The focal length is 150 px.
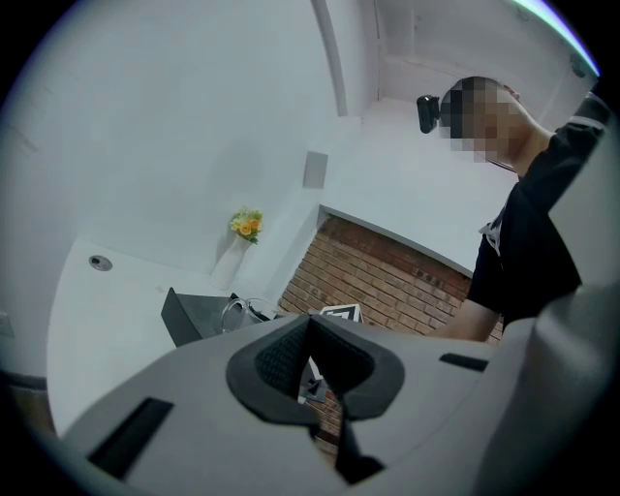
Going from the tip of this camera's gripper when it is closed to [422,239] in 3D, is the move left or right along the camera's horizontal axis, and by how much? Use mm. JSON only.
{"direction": "right", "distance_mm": 601}

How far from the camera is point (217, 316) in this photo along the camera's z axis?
271 mm

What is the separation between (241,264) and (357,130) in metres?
1.227

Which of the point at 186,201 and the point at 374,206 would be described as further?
the point at 374,206

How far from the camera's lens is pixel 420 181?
29.99 inches

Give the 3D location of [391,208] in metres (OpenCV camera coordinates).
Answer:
(0.472, -0.223, 0.770)

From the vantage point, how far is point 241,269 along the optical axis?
0.772 meters

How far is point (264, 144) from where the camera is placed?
0.539 m

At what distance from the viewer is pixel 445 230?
652mm

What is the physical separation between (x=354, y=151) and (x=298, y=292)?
1.080 m

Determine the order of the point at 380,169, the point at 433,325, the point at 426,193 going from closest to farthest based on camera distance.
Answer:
the point at 433,325 < the point at 426,193 < the point at 380,169

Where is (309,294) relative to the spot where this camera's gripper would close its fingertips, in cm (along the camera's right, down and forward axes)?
(-1.2, 24.8, 78.7)

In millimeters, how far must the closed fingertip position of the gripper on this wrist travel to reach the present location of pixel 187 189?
532

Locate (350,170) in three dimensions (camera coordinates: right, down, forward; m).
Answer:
(0.273, -0.527, 0.913)

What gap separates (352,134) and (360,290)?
1052 millimetres

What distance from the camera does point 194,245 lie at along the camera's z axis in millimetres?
470

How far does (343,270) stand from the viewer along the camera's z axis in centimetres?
88.9

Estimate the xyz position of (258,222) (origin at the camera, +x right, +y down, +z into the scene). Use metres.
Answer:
(-0.185, -0.089, 0.502)

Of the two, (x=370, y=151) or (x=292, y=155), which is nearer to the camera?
(x=292, y=155)

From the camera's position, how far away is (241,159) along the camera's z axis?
0.487 m

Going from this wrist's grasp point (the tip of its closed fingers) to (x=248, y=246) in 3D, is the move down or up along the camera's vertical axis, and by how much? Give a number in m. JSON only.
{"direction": "up", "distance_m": 0.056}

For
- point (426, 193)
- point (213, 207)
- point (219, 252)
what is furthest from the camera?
point (426, 193)

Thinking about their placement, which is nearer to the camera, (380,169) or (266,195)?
(266,195)

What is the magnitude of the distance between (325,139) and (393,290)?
1.007 m

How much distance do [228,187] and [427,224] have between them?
0.998 metres

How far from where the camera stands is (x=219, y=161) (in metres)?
0.418

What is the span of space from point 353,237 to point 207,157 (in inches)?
33.90
